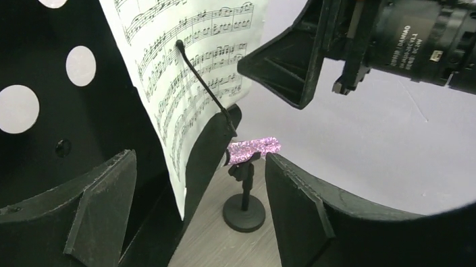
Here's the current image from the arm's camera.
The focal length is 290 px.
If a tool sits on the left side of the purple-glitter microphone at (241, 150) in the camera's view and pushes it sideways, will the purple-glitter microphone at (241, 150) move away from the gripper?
yes

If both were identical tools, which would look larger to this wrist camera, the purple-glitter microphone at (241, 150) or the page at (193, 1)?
the page

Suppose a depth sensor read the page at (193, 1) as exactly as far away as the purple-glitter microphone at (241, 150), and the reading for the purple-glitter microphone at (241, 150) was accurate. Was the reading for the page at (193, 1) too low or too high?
too high

